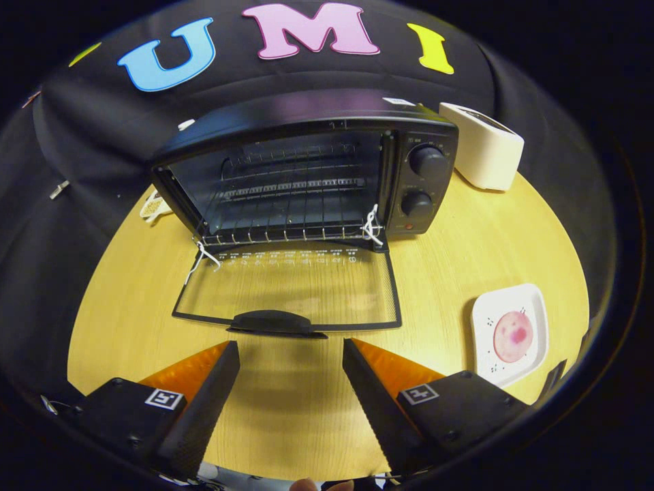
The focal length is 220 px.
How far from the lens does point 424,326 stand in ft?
0.749

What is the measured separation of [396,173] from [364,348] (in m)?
0.183

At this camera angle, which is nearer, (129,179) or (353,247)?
(353,247)

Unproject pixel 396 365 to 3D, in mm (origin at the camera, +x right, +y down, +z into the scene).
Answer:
(42, 75, 103)

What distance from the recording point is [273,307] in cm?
25.2

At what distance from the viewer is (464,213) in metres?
0.333

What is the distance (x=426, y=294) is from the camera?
0.831 ft

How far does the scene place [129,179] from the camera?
527 millimetres

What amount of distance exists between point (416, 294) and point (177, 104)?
0.808 meters

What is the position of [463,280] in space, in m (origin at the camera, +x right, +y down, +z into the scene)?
(0.187, 0.050, 0.258)

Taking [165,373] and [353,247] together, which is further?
[353,247]

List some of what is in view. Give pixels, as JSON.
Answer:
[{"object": "pink food", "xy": [512, 336]}, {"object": "toaster oven", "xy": [313, 170]}]

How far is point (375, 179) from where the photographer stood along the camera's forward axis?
24.2cm

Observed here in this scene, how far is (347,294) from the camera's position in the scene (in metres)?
0.261

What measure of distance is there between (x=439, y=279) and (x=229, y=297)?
0.900 ft

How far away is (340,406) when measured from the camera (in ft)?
0.575

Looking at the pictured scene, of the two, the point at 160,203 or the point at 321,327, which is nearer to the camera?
the point at 321,327

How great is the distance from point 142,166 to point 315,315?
2.597ft
